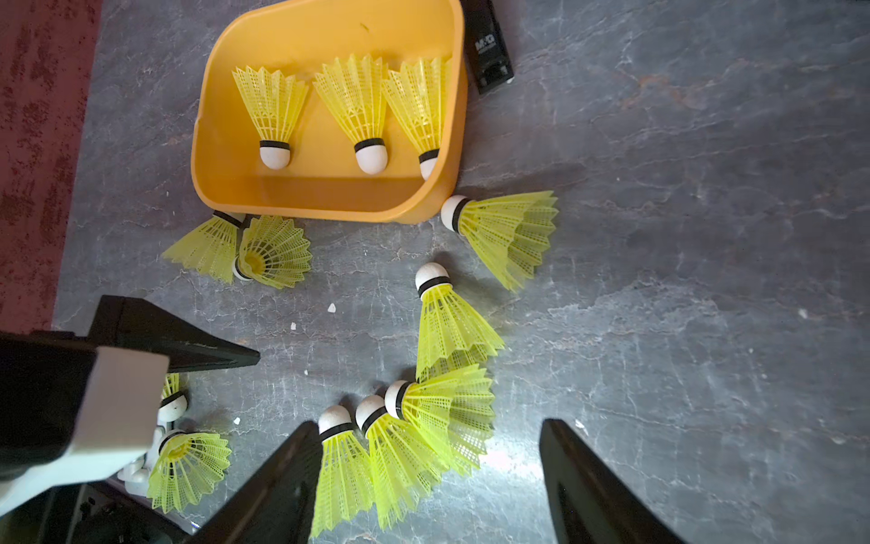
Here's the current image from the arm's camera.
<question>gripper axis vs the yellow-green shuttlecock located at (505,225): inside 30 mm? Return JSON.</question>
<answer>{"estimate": false}</answer>
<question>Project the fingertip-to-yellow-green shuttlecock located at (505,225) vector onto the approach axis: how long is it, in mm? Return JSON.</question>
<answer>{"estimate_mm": 114}</answer>
